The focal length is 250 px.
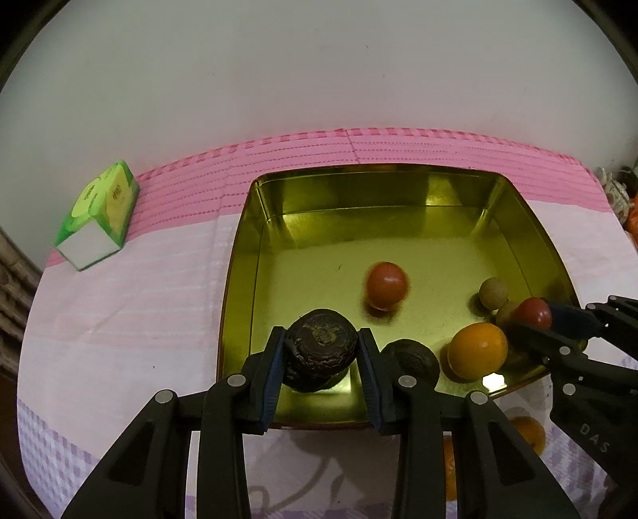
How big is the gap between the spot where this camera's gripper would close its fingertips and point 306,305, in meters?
0.046

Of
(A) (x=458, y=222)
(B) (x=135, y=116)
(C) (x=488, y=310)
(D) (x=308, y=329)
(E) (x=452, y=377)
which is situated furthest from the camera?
(B) (x=135, y=116)

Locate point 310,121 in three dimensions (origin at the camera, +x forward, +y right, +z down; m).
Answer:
(0.305, -0.014, -0.212)

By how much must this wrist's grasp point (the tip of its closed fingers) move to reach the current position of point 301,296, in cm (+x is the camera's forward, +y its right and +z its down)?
(4.8, -1.4, -1.6)

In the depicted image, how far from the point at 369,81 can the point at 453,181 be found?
0.643ft

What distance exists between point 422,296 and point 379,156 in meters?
0.191

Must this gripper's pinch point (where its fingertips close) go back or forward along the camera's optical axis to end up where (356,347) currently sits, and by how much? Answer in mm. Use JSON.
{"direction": "back", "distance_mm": 23}

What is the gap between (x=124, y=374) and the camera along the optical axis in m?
0.146

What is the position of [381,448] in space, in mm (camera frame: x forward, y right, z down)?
(117, 37, 109)

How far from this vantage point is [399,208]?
0.220 m

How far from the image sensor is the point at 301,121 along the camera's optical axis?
304mm

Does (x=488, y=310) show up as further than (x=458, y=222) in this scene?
No

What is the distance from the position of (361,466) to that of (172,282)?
0.209 meters

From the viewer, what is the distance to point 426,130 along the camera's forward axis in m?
0.311

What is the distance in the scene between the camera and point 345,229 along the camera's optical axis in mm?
211

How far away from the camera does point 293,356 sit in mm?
101

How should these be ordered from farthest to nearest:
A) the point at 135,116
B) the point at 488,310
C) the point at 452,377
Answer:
1. the point at 135,116
2. the point at 488,310
3. the point at 452,377

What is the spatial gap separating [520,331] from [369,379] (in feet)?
0.349

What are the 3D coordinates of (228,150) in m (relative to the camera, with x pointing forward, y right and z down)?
(0.310, -0.134, -0.174)

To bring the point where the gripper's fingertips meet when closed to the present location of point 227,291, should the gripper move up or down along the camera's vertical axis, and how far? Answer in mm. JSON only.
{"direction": "up", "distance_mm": 23}

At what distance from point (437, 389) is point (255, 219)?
0.181m

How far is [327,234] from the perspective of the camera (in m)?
0.209

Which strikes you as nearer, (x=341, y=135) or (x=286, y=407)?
(x=286, y=407)

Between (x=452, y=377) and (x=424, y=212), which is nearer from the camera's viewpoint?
(x=452, y=377)

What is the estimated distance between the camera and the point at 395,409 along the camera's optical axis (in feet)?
0.218

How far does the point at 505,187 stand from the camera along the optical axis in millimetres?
177

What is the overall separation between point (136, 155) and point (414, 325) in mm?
456
